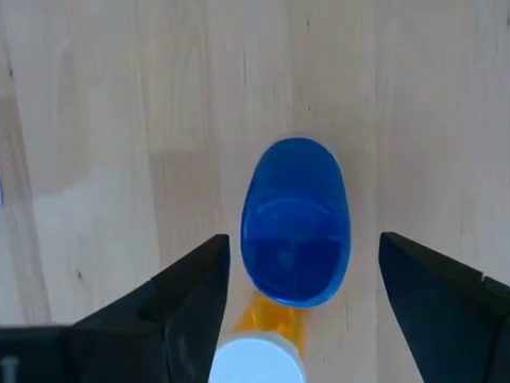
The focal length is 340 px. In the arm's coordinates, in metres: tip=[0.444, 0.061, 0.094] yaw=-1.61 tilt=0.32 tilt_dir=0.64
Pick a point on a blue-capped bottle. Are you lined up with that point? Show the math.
Blue-capped bottle: at (295, 220)
Spot straight below the gripper: (306, 248)
Offset right in the picture ~ -0.003 m
Offset up in the picture ~ 0.009 m
Picture right, in the arm's axes = (cos(yaw), sin(yaw)) = (cos(-1.61), sin(-1.61)) = (-0.039, -0.999)
Picture up, in the arm's axes = (-sin(yaw), cos(yaw)) = (0.999, -0.039)
Move = offset right * picture right + offset up * picture up = -0.003 * (-0.039, -0.999) + 0.009 * (0.999, -0.039) = (0.009, 0.003) m
Goal = tip + move = (0.444, 0.061) + (0.009, 0.003) = (0.453, 0.064) m
Length of the move = sqrt(0.009**2 + 0.003**2) = 0.009 m
Lined up (within 0.02 m)? 0.009 < 0.02, so yes
